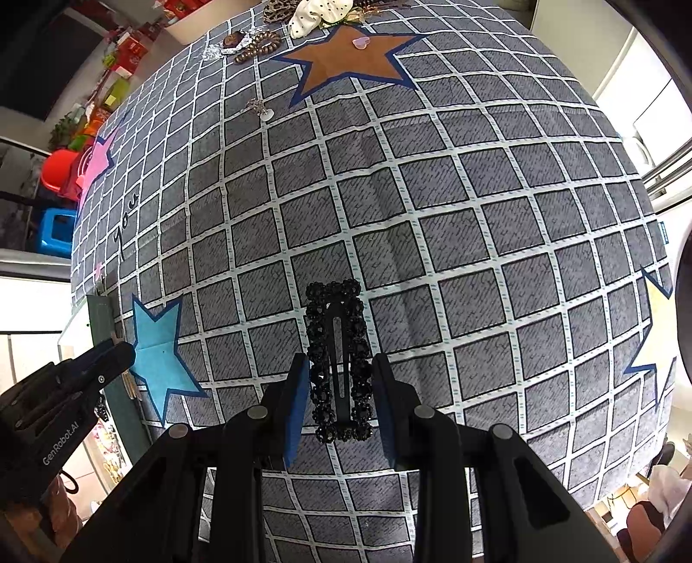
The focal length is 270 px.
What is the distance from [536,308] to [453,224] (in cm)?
7.3

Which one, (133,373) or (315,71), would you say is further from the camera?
(133,373)

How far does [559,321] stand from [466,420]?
0.09 metres

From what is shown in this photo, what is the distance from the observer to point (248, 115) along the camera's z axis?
0.626 feet

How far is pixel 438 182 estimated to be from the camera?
0.486ft

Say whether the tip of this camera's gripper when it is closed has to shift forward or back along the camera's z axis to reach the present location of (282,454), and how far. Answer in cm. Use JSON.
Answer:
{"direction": "back", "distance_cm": 6.3}

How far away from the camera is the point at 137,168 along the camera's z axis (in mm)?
234

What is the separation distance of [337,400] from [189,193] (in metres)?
0.21

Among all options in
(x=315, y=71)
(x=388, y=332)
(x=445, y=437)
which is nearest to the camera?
(x=445, y=437)

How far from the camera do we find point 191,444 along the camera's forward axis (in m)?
0.06

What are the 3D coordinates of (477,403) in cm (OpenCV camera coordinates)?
(8.4, 6.5, 13.6)

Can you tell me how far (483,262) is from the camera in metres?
0.14

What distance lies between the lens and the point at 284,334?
169 mm

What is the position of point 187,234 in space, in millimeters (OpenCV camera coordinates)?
(-128, -52, 196)

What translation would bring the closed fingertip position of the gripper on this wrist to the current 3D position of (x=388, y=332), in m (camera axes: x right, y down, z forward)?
(0.028, -0.015, 0.024)

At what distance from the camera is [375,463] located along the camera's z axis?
0.487 ft

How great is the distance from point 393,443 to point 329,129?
0.19 meters

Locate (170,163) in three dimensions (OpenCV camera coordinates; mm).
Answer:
(-178, -140, 214)

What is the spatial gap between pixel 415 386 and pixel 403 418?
77 mm

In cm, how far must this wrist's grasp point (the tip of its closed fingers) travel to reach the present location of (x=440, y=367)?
5.9

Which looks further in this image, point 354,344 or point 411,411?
point 354,344

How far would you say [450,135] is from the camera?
146mm

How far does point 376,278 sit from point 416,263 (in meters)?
0.03

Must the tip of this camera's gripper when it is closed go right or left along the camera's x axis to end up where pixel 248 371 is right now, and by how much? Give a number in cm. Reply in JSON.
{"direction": "left", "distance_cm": 6.5}

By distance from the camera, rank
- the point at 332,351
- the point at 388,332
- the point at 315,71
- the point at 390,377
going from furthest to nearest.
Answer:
the point at 315,71, the point at 388,332, the point at 332,351, the point at 390,377

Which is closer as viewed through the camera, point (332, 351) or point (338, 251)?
point (332, 351)

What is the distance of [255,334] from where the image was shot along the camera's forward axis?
17.4 centimetres
